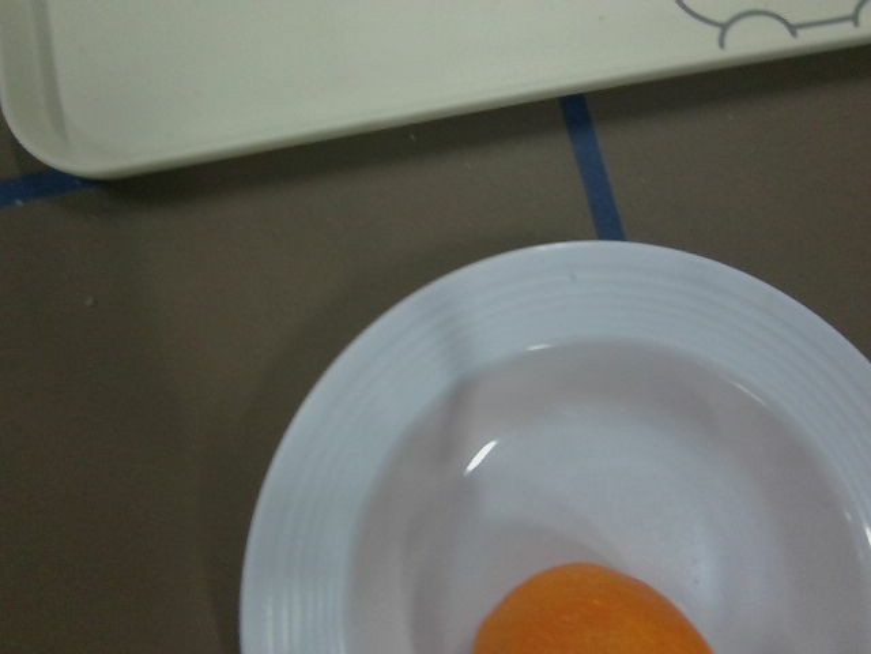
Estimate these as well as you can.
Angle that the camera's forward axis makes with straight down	8°
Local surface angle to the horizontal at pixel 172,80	1°
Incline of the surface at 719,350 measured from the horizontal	18°
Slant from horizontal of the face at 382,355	15°
